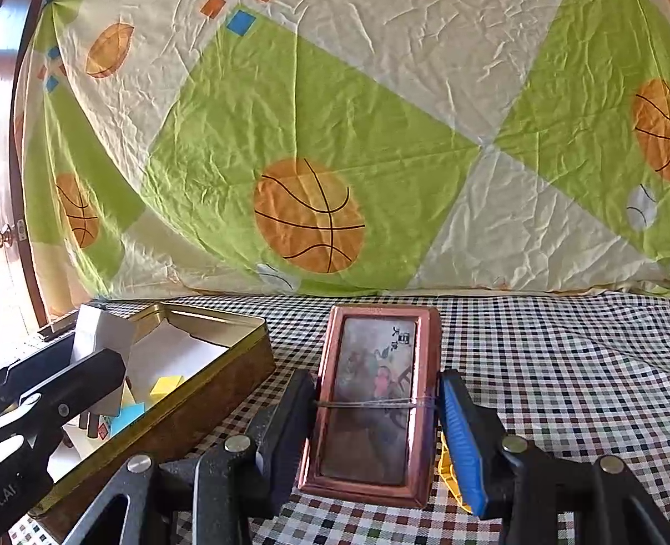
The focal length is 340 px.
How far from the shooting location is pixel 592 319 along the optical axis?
0.332 m

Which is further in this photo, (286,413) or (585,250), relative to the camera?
(585,250)

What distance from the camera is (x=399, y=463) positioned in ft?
0.304

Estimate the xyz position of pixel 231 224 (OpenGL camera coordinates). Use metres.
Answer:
(-0.153, 0.071, -0.485)

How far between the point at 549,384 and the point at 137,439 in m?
0.332

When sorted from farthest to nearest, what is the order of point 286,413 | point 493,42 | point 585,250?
point 585,250 > point 493,42 > point 286,413

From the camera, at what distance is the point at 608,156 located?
0.333m

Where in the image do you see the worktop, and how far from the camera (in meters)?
(619, 380), 0.222 meters

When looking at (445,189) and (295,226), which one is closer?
(445,189)

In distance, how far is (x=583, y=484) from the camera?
0.053 metres

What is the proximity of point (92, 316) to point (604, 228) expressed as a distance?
541 mm

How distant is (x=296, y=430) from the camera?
90 mm

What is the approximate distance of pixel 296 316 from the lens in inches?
17.96

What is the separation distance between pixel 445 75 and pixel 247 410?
1.430ft

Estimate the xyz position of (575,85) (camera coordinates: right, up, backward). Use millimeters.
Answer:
(310, 258, -320)

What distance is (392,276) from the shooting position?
0.457 meters

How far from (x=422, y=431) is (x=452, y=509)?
11.2 cm

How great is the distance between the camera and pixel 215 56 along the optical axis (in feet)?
1.364
